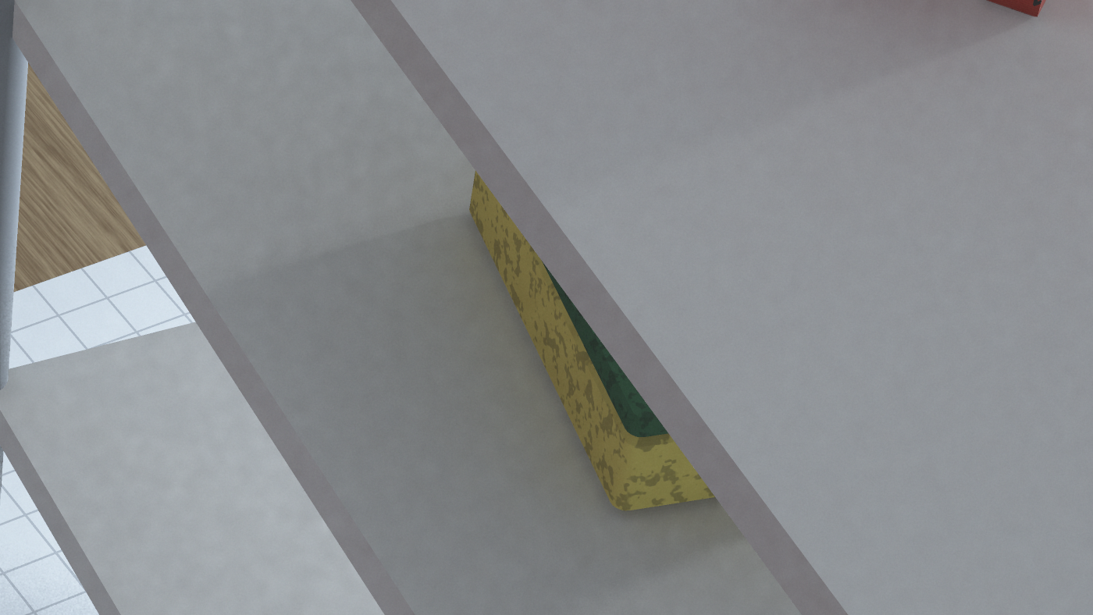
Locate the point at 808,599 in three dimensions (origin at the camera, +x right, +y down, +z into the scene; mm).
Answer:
(46, 52, 747)

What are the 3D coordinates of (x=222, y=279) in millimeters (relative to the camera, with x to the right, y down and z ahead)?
(-75, -6, 980)

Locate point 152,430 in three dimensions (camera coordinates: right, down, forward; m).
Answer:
(-0.106, 0.033, 1.134)

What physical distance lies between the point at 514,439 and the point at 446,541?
0.122 ft

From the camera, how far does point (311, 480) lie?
0.944m

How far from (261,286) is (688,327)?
0.708ft

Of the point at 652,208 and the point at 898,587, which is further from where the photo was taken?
the point at 652,208

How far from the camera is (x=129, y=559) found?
3.600 ft

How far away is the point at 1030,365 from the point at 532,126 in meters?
0.109

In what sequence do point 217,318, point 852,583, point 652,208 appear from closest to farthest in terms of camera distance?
point 852,583
point 652,208
point 217,318

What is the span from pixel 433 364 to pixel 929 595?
9.76 inches

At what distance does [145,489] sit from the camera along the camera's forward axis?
1117 millimetres

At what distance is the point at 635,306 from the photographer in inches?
31.01

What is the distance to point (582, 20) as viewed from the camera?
850 millimetres

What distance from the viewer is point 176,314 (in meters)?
1.586

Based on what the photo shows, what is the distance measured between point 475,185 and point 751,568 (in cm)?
12.6

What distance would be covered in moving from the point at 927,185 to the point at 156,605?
33.0 centimetres

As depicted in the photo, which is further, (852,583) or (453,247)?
(453,247)

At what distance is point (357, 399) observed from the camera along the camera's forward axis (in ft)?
3.137

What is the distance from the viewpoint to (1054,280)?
31.85 inches

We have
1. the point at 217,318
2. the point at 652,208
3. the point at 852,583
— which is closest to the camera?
the point at 852,583

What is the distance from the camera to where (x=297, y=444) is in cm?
94.6
